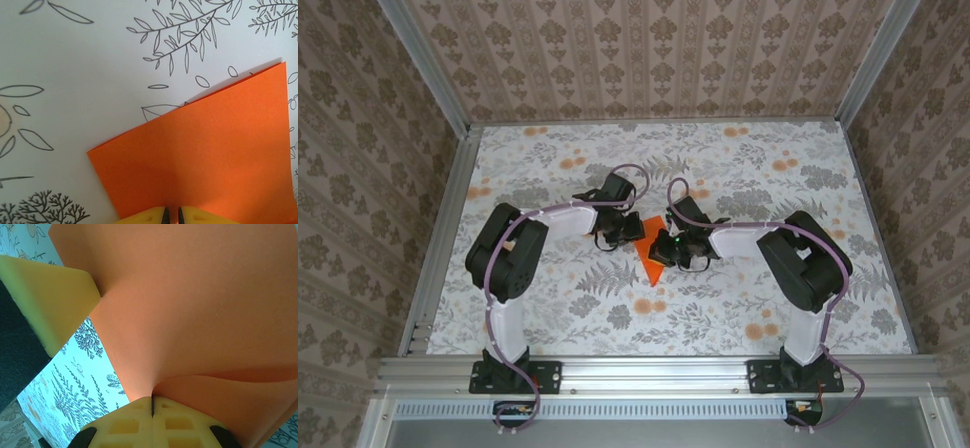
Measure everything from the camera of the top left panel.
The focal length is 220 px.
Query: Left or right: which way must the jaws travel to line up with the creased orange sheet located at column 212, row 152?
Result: right
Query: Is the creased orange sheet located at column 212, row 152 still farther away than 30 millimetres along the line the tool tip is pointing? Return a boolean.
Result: False
